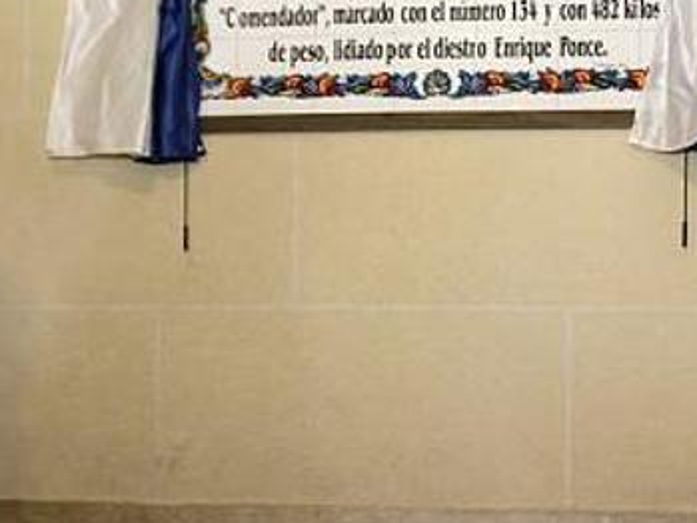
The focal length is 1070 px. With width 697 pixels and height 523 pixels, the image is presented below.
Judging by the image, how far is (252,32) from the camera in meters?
2.74

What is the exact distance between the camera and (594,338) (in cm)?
260

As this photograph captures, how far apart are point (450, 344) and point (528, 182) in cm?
44

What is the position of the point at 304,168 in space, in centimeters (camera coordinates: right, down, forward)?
(-11, -23, 273)

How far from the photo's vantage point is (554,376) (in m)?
2.61

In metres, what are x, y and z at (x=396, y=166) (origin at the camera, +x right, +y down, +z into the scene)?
(0.12, -0.24, 2.69)

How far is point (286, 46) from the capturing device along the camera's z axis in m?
2.72

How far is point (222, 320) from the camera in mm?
2755

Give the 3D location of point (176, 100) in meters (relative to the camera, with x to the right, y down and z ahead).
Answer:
(-0.43, -0.40, 2.73)

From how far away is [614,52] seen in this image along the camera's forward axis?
8.43 feet

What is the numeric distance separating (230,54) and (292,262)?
55 centimetres

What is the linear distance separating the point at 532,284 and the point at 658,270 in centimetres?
31

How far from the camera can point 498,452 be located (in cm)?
263

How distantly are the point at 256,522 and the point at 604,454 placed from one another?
2.90 ft

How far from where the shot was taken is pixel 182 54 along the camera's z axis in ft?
9.00

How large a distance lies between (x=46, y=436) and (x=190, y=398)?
40cm

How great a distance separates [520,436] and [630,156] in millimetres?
736

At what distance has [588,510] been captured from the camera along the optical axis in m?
2.58
